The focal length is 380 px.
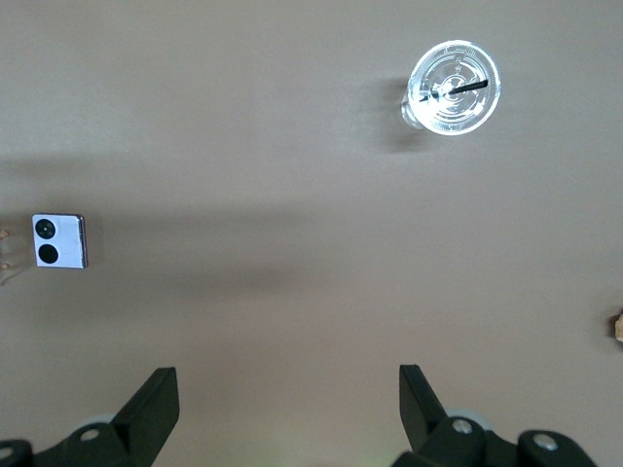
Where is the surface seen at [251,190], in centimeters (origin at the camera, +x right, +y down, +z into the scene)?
(-9.4, -6.8, 57.1)

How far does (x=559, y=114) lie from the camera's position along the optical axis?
0.531 meters

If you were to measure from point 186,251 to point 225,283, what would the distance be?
3.13 inches

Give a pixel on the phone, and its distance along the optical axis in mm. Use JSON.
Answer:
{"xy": [60, 242], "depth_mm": 582}

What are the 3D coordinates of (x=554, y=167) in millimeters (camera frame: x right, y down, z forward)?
(351, -98, 545)

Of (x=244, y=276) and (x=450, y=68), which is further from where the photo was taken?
(x=244, y=276)

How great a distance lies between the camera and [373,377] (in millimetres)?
624

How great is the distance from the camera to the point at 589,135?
53.4 cm

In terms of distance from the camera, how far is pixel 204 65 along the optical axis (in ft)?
1.765

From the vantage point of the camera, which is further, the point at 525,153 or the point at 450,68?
the point at 525,153

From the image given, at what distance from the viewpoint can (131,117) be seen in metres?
0.556

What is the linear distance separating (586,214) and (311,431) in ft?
1.843

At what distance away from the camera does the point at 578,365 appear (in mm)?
604

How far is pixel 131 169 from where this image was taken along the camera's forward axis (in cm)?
57.2

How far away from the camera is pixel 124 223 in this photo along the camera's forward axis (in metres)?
0.589

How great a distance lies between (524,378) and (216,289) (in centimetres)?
52.4

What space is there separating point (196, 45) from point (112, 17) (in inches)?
4.91

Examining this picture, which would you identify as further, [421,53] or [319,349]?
[319,349]
